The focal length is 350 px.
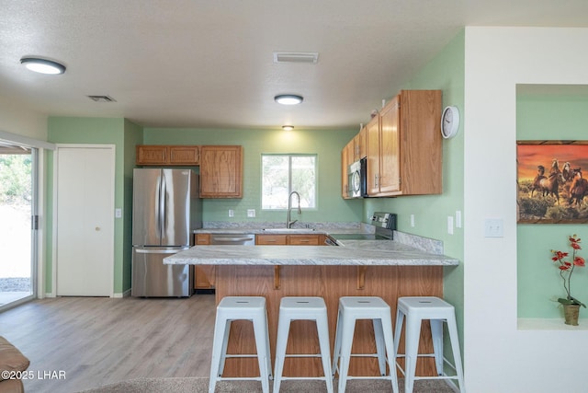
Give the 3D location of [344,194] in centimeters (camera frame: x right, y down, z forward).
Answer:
(73, -3, 504)

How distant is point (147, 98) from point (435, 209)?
10.4ft

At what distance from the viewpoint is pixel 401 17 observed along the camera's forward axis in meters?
2.16

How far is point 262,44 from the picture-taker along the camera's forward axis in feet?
8.36

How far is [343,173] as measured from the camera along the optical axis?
17.0ft

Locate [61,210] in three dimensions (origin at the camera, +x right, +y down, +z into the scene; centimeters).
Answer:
(-310, 18, 469)

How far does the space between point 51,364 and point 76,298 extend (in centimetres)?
212

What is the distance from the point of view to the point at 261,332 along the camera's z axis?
212cm

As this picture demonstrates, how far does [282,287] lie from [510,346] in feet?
4.90

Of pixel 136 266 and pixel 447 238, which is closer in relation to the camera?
pixel 447 238

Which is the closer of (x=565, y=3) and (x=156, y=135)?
(x=565, y=3)

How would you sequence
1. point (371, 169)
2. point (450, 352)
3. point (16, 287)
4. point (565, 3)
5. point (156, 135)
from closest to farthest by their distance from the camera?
point (565, 3) < point (450, 352) < point (371, 169) < point (16, 287) < point (156, 135)

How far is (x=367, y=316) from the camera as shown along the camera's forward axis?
7.03 feet

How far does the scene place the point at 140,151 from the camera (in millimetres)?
5156

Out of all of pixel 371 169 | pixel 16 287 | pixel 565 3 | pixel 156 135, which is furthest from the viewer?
pixel 156 135

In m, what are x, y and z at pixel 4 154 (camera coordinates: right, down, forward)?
(-3.43, -0.50, 4.17)

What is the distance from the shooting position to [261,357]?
6.93 ft

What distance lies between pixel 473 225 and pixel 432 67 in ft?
4.31

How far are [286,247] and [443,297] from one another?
122cm

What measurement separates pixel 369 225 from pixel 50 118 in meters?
4.50

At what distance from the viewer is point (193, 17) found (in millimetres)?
2176

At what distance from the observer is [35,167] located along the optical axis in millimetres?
4570
